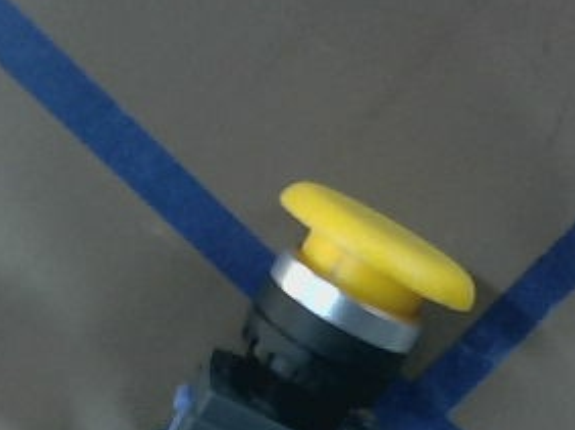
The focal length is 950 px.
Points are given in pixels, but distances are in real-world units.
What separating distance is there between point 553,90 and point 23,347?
118 millimetres

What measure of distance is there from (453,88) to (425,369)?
5.8cm

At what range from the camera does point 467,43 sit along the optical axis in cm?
18.8

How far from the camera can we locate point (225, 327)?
191 millimetres

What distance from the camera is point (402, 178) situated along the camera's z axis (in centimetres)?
19.0

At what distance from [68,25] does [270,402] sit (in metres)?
0.081

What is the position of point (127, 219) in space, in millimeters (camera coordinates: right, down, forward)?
(-32, 1, 187)

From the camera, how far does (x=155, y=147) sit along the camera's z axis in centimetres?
18.6

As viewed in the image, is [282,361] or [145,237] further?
[145,237]

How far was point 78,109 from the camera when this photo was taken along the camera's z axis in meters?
0.184

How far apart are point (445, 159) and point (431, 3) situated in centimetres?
3.1

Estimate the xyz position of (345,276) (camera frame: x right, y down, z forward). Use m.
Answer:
(0.010, 0.011, 0.162)

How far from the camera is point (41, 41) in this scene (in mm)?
182

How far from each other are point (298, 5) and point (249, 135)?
0.027m

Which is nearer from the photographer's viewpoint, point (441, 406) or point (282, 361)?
point (282, 361)

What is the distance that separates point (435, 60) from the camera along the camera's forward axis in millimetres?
188

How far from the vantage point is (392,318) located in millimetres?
164

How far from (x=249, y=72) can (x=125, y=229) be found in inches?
1.55

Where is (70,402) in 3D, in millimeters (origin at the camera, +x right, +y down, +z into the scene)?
(-44, 38, 190)

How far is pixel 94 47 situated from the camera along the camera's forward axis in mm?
183
